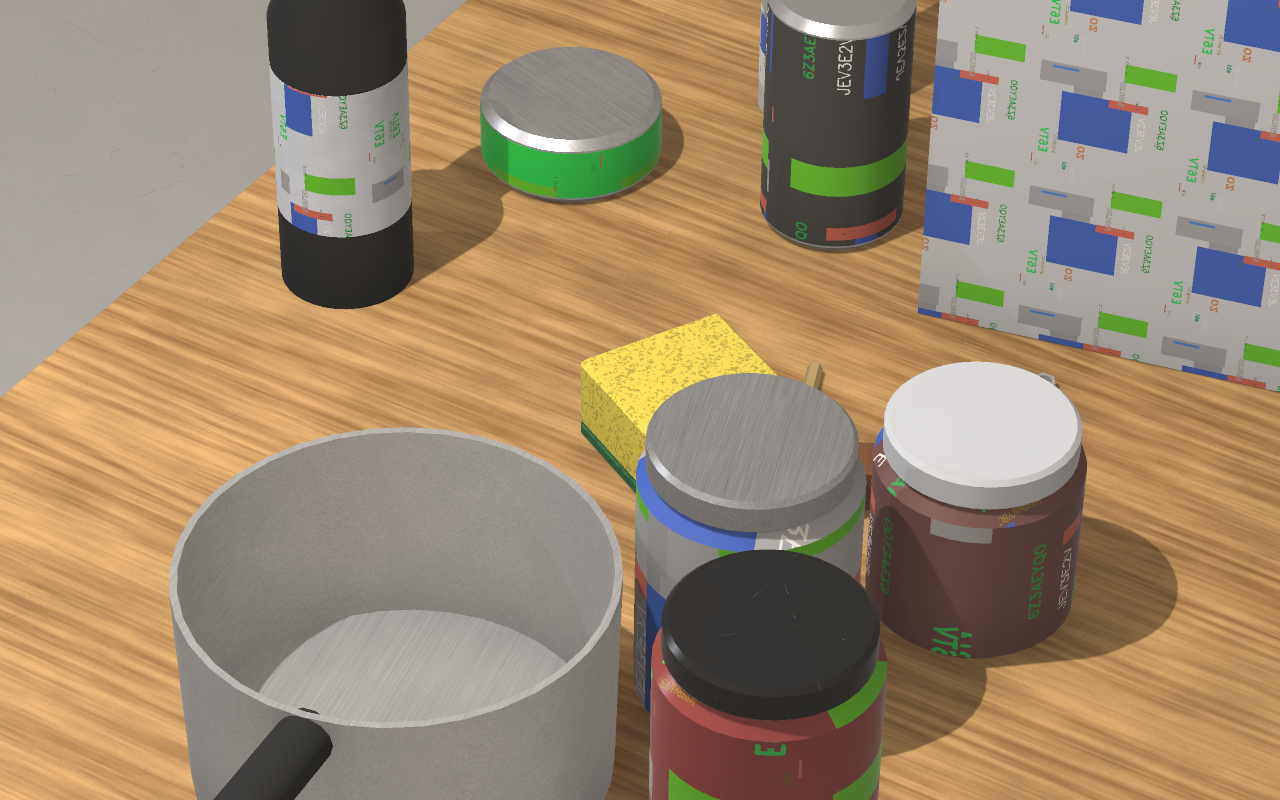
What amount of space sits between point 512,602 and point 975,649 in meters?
0.186

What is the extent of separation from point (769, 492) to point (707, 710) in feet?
0.408

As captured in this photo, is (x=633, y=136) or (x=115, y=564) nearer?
(x=115, y=564)

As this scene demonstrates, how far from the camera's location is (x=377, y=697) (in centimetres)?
152.5

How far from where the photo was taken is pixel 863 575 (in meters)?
1.591

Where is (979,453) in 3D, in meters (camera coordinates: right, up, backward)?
(0.132, -0.021, -1.506)

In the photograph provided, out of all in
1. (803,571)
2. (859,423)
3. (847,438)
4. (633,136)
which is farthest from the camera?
(633,136)

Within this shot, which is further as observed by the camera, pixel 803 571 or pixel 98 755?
pixel 98 755

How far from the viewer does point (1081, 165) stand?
165.1 centimetres

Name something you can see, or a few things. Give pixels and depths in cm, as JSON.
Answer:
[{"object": "can", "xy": [571, 124], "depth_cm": 178.0}, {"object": "pot", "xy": [399, 625], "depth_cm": 155.8}]

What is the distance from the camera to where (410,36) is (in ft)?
10.420

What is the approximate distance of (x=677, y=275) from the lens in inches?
68.88

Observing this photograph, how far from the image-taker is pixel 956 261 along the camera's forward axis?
5.590 feet

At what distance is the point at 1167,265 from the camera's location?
5.468ft

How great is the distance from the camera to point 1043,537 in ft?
4.965

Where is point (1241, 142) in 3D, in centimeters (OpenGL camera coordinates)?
(25.2, 10.8, -161.6)

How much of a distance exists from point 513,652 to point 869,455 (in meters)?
0.181

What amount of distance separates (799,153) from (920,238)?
7.9cm
